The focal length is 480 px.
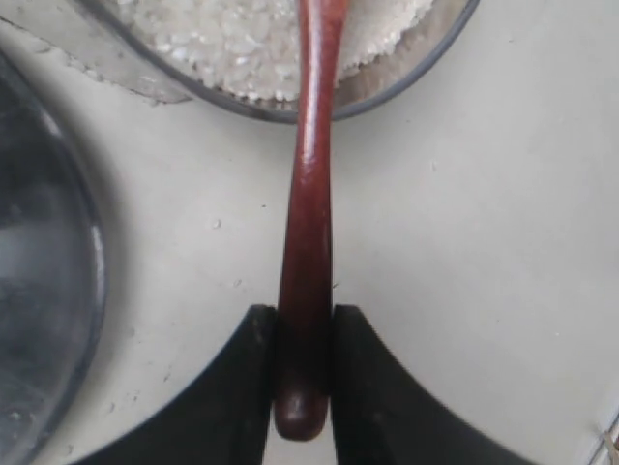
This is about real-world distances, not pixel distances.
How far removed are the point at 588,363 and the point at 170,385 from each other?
42.7cm

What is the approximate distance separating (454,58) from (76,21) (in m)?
0.172

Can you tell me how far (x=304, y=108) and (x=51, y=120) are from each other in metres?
0.079

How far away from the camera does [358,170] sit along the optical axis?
226 millimetres

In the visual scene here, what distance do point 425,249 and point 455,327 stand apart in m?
0.075

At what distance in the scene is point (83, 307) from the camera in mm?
162

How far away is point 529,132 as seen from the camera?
29.4 cm

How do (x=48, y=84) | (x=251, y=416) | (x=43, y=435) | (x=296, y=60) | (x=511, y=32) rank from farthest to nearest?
(x=511, y=32) > (x=43, y=435) > (x=48, y=84) > (x=296, y=60) > (x=251, y=416)

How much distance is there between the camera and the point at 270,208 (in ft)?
0.673

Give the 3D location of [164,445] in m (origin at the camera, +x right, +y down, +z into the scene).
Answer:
(-0.019, 0.030, 0.062)

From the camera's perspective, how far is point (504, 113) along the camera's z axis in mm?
274

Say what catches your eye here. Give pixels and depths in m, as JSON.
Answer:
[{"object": "heaped white rice", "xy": [233, 40], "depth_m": 0.113}, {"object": "spoon", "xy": [308, 223], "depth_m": 0.106}]

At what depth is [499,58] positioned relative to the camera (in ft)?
0.845

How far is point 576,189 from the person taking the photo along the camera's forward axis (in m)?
0.348

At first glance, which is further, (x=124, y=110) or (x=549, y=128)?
(x=549, y=128)

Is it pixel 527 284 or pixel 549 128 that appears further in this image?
pixel 527 284

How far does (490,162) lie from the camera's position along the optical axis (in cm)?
28.2

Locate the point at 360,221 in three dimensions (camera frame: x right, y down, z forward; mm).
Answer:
(26, 4, 238)
